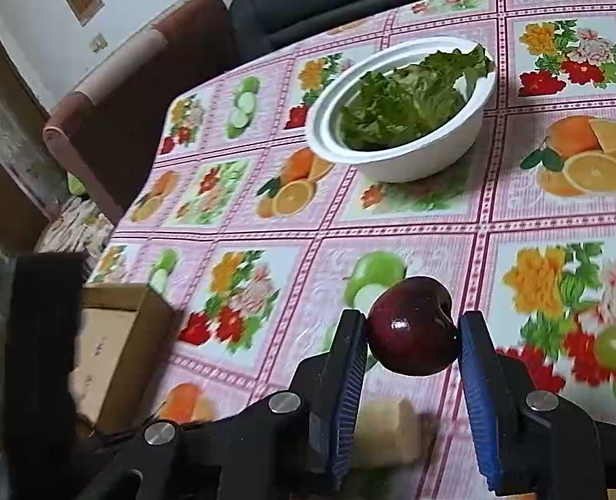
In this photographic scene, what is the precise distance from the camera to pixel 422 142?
0.792 feet

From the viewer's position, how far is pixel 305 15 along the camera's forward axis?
53.46 inches

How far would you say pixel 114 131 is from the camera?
1325 mm

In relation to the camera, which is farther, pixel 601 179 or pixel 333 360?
pixel 601 179

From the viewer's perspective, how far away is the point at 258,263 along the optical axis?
1.090ft

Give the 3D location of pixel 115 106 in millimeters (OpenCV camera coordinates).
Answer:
(-702, -471, 1311)

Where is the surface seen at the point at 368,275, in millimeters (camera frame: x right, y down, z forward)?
(38, 17, 265)

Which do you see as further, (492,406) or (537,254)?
(537,254)

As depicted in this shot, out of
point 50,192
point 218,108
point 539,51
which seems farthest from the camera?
point 50,192

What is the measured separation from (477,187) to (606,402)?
0.534ft

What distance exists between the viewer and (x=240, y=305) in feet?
1.030

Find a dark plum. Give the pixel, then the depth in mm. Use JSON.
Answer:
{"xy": [413, 335], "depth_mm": 101}

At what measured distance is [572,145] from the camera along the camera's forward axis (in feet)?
0.772

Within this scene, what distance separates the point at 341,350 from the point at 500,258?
0.523ft

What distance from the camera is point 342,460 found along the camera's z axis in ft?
0.229

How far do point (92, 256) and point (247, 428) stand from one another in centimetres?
197.4

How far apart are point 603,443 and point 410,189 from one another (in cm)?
25.1

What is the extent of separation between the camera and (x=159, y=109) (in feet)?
4.816
